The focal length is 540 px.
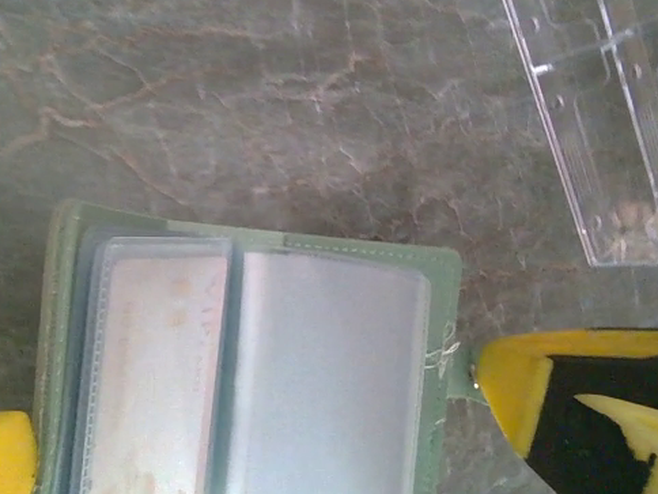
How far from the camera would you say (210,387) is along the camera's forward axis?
0.136 metres

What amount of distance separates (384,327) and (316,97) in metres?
0.082

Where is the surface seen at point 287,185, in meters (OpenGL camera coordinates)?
(-0.014, 0.021, -0.181)

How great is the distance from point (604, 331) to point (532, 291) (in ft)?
0.169

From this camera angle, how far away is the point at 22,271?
139 millimetres

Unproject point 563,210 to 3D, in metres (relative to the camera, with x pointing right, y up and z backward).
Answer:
(0.109, 0.017, -0.257)

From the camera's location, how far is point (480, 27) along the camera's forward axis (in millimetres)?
226

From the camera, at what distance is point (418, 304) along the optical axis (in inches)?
6.75

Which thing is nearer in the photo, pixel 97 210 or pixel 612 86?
pixel 97 210

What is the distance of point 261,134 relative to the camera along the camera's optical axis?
17.5cm

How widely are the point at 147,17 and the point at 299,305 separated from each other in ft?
0.318

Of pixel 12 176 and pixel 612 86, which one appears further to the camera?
pixel 612 86

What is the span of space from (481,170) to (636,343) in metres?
0.087

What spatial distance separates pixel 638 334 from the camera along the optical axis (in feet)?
0.620

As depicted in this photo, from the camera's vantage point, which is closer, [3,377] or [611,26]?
[3,377]

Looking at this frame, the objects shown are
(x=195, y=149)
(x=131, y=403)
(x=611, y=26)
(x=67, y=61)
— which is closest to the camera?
(x=131, y=403)

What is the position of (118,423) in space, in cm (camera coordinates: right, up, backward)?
(-4.7, -3.9, -11.7)

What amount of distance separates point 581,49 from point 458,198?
10.6 centimetres

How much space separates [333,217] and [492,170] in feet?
0.270

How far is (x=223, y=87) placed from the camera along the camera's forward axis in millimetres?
167

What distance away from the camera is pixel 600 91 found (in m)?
0.265

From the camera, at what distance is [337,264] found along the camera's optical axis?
0.161 metres

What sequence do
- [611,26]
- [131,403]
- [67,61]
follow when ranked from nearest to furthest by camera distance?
[131,403] < [67,61] < [611,26]
